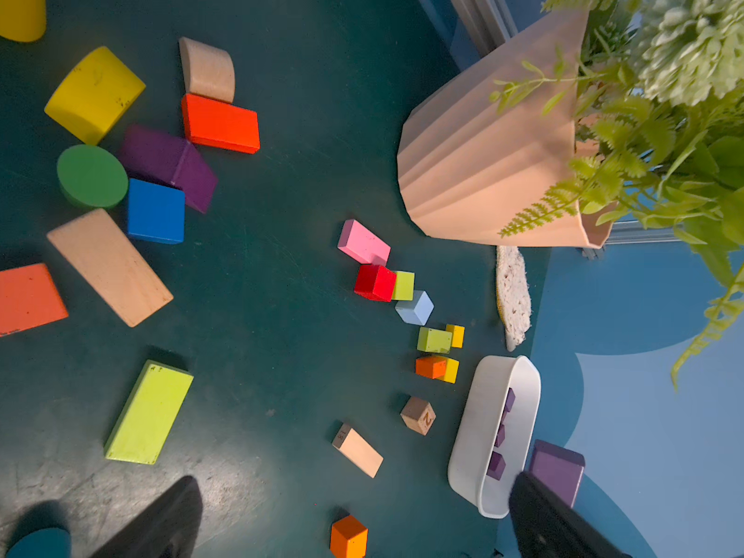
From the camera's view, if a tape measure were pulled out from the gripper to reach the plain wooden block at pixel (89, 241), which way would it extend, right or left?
Left
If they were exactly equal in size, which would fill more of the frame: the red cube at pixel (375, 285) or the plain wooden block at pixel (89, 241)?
The plain wooden block
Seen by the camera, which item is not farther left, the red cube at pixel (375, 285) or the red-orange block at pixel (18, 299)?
The red cube
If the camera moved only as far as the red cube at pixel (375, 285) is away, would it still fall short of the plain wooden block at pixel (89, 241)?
No
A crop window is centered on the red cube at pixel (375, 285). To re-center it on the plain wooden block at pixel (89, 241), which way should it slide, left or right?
Left
